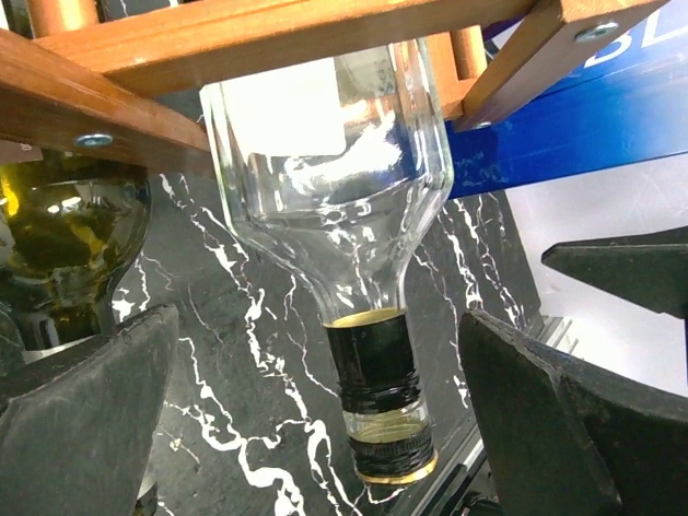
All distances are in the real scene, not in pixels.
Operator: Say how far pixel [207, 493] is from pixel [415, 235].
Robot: about 21.4 centimetres
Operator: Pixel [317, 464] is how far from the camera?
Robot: about 32.2 centimetres
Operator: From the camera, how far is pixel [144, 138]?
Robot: about 10.3 centimetres
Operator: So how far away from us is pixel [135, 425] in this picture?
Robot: about 11.5 centimetres
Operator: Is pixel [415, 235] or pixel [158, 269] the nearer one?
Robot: pixel [415, 235]
